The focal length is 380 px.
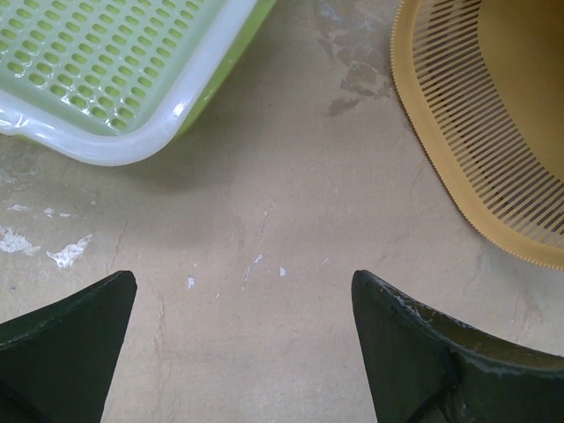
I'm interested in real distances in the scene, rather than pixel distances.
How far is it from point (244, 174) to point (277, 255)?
2.70 inches

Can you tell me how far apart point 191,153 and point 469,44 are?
0.28m

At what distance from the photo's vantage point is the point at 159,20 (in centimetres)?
29.2

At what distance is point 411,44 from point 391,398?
0.32 m

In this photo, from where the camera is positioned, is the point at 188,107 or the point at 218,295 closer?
the point at 188,107

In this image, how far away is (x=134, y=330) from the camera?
263mm

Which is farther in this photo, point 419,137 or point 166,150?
point 419,137

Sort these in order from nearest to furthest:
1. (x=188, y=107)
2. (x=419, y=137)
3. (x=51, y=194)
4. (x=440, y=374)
(x=440, y=374) < (x=188, y=107) < (x=51, y=194) < (x=419, y=137)

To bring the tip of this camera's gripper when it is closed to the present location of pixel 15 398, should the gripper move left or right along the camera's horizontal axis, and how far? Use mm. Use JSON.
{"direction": "left", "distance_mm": 38}

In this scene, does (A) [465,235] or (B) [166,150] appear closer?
(B) [166,150]

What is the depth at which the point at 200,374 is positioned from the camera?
10.68 inches

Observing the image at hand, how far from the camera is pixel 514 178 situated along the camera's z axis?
0.36m

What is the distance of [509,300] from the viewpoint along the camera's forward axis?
357 millimetres

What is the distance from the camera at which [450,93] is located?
14.02 inches

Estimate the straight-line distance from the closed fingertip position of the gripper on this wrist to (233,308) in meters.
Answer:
0.15

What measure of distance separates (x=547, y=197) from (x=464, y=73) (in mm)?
137

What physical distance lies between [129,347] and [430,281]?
0.823ft

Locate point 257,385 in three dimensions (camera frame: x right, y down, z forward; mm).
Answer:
(-19, 131, 282)

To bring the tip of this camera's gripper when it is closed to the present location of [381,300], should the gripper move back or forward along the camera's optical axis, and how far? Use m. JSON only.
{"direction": "back", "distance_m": 0.033}

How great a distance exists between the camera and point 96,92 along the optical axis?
27.2 centimetres

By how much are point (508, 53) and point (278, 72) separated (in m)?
0.22

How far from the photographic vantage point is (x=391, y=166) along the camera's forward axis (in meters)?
0.34

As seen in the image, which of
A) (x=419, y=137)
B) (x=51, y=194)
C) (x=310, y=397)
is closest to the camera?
(x=51, y=194)

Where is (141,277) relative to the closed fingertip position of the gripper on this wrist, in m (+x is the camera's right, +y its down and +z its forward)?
(-0.087, 0.022, 0.122)

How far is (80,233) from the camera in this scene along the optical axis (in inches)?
10.30

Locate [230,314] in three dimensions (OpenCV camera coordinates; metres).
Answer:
(-0.039, 0.077, 0.284)

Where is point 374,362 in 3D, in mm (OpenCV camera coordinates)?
(29, 48, 121)
